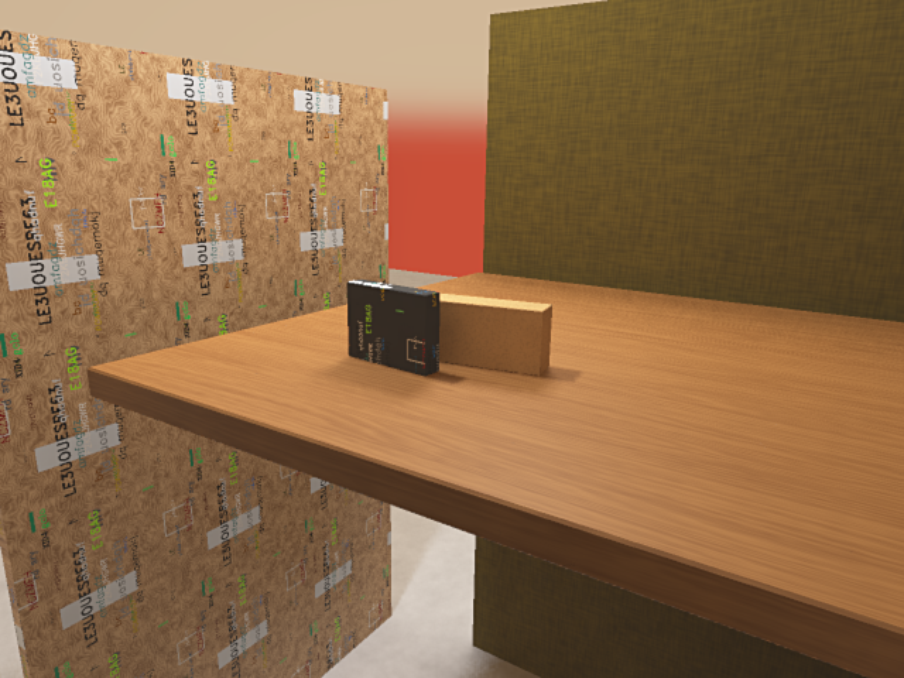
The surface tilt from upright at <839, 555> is 90°.
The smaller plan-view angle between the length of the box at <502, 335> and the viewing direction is 67°.
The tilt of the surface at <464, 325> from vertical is 0°.
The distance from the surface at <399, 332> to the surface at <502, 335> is 9.6 centimetres.
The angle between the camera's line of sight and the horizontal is 15°.
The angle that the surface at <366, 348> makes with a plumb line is 0°.
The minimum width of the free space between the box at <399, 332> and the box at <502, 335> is 2.0 centimetres.
